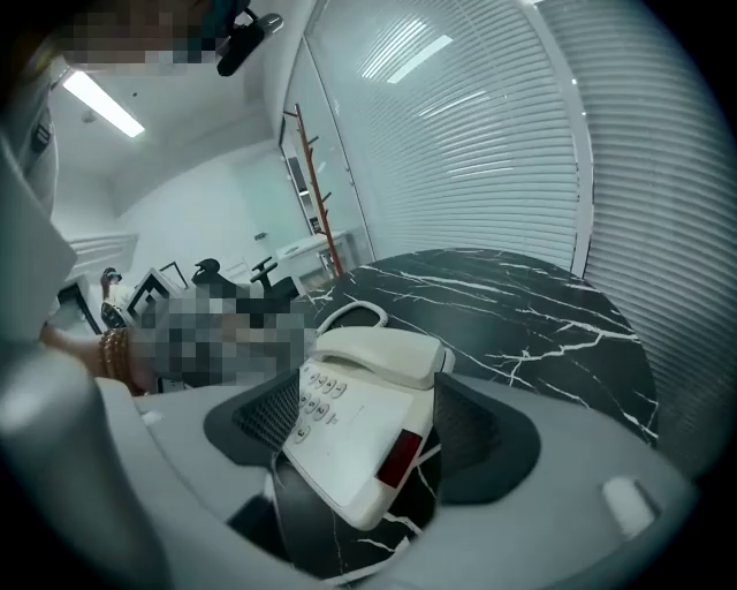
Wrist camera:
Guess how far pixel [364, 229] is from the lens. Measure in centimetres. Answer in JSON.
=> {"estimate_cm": 120.4}
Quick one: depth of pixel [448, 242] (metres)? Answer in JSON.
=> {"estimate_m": 0.676}
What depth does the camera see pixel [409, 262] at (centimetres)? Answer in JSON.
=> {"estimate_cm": 60.4}
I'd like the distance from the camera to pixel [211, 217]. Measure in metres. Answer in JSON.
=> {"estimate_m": 2.213}
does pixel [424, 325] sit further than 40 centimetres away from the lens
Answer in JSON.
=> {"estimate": false}
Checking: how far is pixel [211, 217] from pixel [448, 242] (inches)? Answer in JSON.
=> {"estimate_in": 137.9}
